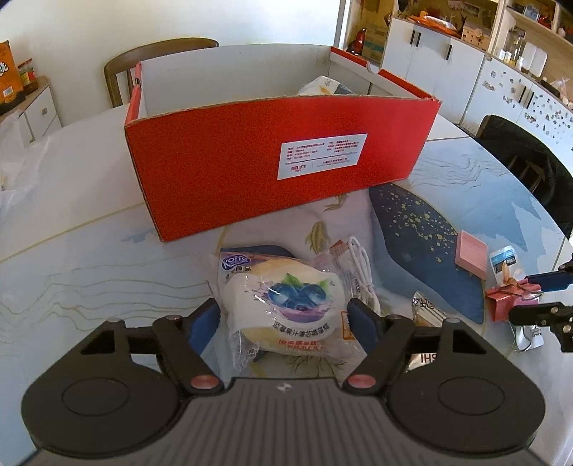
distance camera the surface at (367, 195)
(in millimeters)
269

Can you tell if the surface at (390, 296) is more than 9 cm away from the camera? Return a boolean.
true

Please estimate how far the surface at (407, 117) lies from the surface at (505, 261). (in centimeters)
17.0

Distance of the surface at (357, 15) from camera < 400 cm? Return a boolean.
true

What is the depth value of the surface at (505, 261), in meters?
0.196

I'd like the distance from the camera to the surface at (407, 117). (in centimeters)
20.7

